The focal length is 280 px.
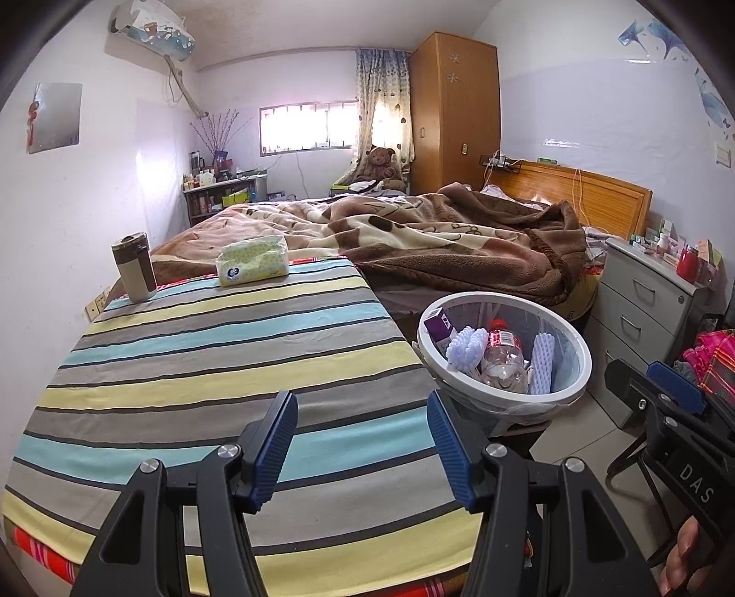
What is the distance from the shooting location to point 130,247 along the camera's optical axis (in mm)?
381

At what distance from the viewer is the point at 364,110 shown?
6.742ft

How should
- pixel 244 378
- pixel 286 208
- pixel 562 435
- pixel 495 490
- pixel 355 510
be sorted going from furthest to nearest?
pixel 286 208
pixel 562 435
pixel 244 378
pixel 355 510
pixel 495 490

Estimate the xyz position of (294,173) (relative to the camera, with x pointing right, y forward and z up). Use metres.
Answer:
(-0.680, 2.400, 1.442)

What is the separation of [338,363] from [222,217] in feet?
4.11

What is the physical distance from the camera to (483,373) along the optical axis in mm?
310

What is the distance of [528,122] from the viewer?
4.427ft

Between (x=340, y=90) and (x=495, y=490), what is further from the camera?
(x=340, y=90)

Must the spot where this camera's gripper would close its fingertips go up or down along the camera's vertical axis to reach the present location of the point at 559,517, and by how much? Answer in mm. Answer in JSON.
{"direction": "down", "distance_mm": 18}

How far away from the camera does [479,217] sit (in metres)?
1.06

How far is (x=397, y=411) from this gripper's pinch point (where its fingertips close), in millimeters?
120

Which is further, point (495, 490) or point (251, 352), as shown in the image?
point (251, 352)

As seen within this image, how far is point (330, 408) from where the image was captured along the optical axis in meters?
0.24

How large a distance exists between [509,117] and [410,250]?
71.37 inches

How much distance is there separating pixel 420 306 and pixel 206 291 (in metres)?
0.47

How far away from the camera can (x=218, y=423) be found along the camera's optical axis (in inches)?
8.71

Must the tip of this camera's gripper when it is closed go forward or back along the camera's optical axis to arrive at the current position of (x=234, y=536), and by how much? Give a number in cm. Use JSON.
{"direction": "back", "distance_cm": 8.6}

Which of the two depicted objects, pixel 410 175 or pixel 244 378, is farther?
pixel 410 175

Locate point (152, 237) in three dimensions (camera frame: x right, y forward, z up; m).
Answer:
(-1.492, 1.508, 0.602)

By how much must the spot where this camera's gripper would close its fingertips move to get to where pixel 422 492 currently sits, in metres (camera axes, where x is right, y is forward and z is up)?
(0.041, 0.040, -0.085)

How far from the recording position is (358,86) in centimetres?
193.0

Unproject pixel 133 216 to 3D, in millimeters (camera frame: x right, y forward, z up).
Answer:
(-1473, 1253, 681)

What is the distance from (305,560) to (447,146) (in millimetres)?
2279

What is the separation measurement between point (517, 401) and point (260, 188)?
8.527ft

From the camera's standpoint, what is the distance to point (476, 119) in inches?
64.15

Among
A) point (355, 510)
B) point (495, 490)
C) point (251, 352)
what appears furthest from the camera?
point (251, 352)

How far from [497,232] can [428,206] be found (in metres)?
0.34
